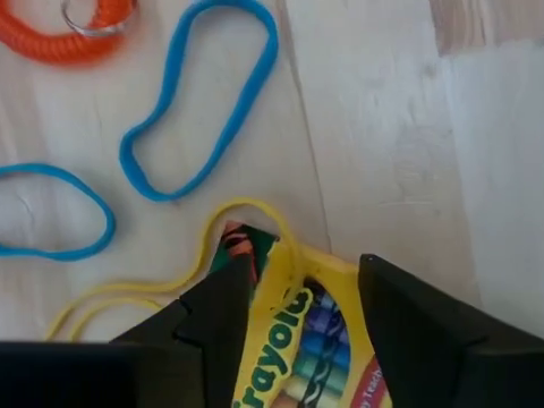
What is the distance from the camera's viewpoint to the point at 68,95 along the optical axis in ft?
0.429

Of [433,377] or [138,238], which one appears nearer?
[433,377]

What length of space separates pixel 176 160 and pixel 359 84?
66mm

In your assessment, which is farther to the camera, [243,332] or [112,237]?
[112,237]

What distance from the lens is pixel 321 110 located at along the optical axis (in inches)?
4.75

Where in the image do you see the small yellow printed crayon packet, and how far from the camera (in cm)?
(303, 339), 11.4 cm

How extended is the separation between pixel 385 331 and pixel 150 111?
4.00 inches

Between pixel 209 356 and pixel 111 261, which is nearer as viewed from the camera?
pixel 209 356

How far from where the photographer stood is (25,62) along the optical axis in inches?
5.20

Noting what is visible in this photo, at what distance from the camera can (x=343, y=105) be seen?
0.393 ft

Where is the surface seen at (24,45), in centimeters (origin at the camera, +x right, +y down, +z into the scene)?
(-8.6, -5.5, 12.6)

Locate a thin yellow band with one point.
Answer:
(152, 288)

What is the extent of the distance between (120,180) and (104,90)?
0.032m

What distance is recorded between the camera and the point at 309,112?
12.1 cm

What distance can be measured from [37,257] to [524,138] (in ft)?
0.562

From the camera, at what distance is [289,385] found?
0.379ft

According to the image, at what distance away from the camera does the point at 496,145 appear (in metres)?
0.115

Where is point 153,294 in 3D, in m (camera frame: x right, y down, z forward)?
(-0.042, 0.032, 0.131)

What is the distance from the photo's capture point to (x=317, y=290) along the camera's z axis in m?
0.114
